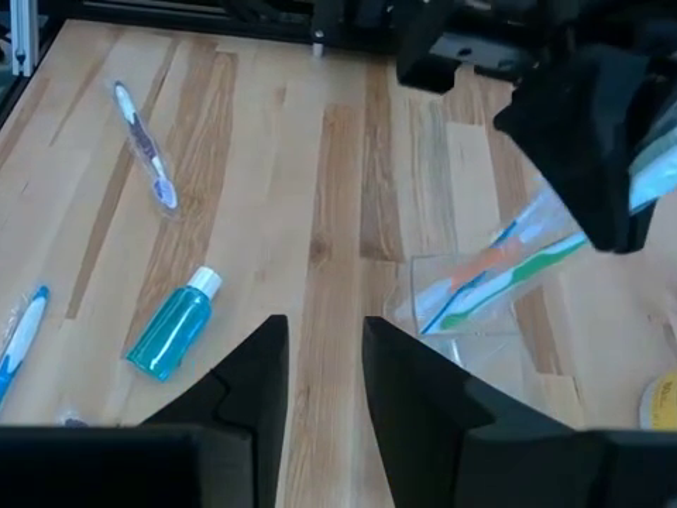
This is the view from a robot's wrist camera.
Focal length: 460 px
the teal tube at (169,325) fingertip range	25 cm
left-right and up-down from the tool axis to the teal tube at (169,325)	left by 9 cm; down by 11 cm
